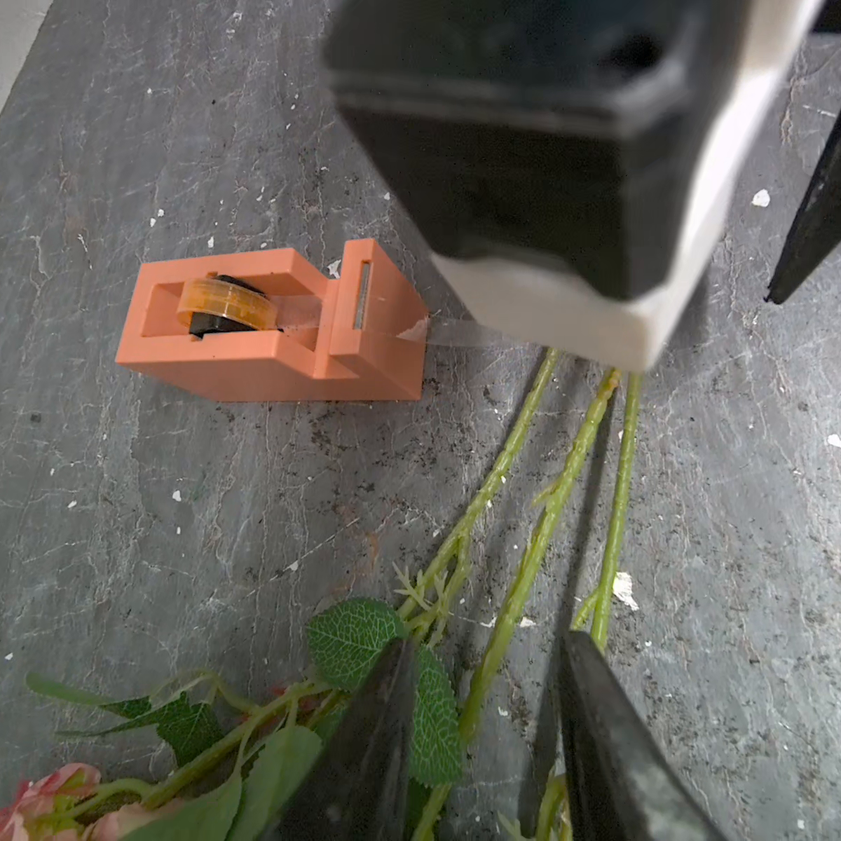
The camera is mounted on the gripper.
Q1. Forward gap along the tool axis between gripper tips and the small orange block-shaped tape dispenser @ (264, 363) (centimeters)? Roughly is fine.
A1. 10

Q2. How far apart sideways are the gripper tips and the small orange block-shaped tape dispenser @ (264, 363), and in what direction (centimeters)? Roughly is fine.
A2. 8 left

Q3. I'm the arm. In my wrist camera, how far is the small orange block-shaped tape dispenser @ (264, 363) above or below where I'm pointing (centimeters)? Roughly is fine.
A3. 2 up

